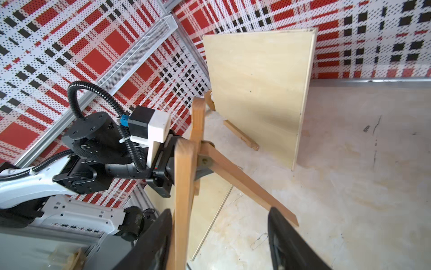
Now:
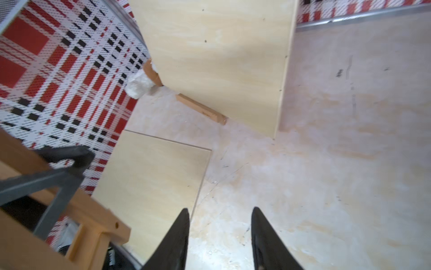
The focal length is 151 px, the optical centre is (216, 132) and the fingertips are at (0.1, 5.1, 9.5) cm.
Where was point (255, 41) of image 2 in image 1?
[281, 100]
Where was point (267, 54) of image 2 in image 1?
[289, 110]
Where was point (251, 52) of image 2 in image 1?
[278, 106]
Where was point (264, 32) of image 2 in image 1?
[288, 97]
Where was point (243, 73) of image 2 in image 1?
[272, 117]
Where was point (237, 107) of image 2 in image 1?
[266, 139]
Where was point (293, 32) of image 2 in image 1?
[305, 100]
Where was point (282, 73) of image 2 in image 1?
[298, 124]
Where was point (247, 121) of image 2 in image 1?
[273, 152]
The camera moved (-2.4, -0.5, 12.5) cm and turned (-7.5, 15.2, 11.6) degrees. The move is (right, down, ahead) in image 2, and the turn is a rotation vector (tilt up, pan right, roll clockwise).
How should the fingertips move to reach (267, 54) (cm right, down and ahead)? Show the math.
In image 1: (289, 110)
Lens distortion: small
Without the rotation = (289, 110) rotated by (7.5, -15.2, -11.6) degrees = (239, 82)
Parallax in x = 239 - 267 = -28 px
Pixels from centre = 239 - 216 = 23 px
Depth = (focal length * move right - pixels from centre * move ahead) / parallax = (151 * (-2.4) - 23 * 12.5) / (-28) = (-362.4 - 287.5) / (-28) = -649.9 / (-28) = 23.2 cm
Right of the camera ≈ 7.8 cm
Down from the camera ≈ -11.2 cm
From the fingertips = (right, down, depth) - fingertips = (7.8, -11.2, 23.2) - (0.1, 5.1, 9.5) = (7.7, -16.3, 13.7) cm
Would closing now pinch that exact spot? no
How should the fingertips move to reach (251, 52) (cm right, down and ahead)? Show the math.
In image 1: (278, 106)
Lens distortion: small, but non-square pixels can throw off triangulation
Depth by eye ≈ 23.8 cm
Right of the camera ≈ 5.4 cm
Down from the camera ≈ -11.8 cm
From the fingertips = (right, down, depth) - fingertips = (5.4, -11.8, 23.8) - (0.1, 5.1, 9.5) = (5.3, -16.9, 14.3) cm
Would closing now pinch that exact spot? no
